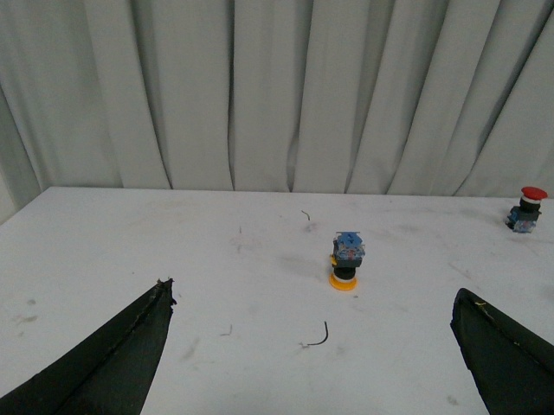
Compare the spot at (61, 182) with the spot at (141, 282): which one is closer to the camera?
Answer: The spot at (141, 282) sits closer.
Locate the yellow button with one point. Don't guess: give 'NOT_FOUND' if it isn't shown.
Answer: (346, 260)
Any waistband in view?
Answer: No
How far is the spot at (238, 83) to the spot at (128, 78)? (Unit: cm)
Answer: approx 17 cm
